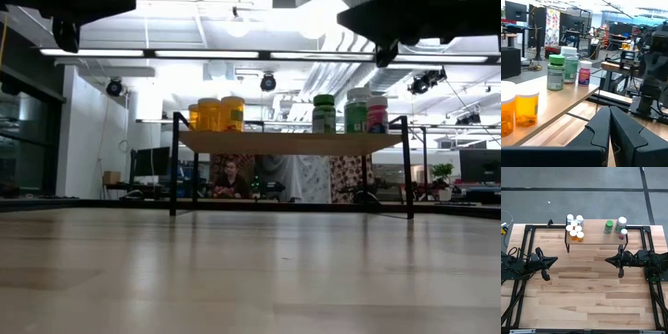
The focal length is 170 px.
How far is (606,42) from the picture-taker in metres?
4.938

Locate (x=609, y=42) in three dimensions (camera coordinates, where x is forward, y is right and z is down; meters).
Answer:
(4.897, 0.752, -1.215)

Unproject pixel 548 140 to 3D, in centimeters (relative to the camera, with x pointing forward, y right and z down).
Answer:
(50.4, -10.7, 17.1)

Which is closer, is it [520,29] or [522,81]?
[522,81]

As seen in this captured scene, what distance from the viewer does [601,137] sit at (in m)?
0.064

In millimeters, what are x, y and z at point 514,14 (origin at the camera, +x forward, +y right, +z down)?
(3846, -1564, -1551)

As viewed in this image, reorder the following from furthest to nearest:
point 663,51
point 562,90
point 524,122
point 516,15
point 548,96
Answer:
point 516,15 → point 562,90 → point 548,96 → point 663,51 → point 524,122

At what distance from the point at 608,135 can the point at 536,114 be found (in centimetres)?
27.3

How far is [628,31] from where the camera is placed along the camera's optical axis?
4637mm

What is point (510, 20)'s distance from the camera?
3834mm

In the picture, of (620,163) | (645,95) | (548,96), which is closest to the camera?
(620,163)

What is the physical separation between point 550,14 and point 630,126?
5.358m

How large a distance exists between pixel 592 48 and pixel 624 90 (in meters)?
2.730

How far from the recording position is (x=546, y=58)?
15.785 ft

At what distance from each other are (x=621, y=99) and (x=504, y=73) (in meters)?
2.851

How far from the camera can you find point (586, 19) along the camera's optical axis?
499.5 centimetres

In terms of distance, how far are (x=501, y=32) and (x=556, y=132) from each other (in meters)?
3.552

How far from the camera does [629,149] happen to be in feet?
0.207

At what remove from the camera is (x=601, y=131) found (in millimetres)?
68

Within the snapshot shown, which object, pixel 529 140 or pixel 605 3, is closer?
pixel 529 140

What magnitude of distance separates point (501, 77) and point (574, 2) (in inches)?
126.45

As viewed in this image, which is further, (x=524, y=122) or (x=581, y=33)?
(x=581, y=33)

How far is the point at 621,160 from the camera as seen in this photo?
7.4 centimetres
